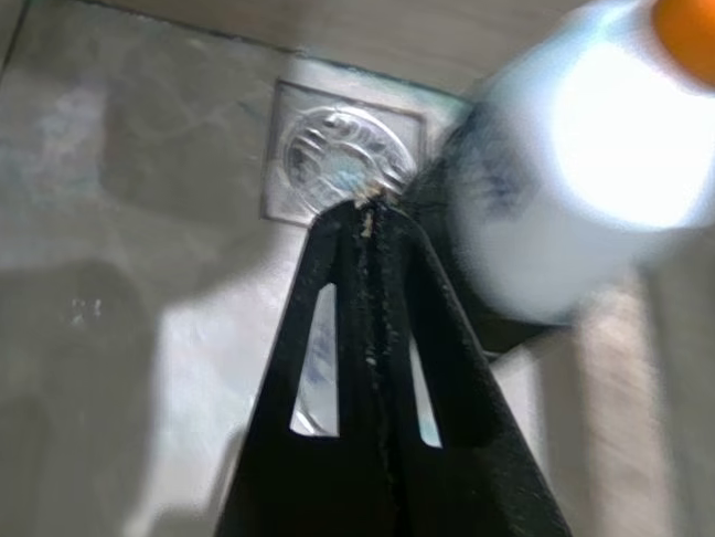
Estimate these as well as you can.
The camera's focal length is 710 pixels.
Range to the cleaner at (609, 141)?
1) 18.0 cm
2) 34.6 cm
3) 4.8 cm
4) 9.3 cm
1)
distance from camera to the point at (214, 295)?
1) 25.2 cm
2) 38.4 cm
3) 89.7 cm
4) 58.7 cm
2)
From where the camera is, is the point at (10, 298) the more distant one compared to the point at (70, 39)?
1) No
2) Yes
1)
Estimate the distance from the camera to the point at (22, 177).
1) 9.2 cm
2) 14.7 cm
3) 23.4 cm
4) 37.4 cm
4)
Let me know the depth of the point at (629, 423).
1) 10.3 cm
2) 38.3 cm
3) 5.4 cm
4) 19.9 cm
2)
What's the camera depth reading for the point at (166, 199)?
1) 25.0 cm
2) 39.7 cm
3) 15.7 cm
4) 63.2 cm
2)
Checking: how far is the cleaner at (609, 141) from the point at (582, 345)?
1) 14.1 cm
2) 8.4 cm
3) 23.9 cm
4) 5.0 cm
3)
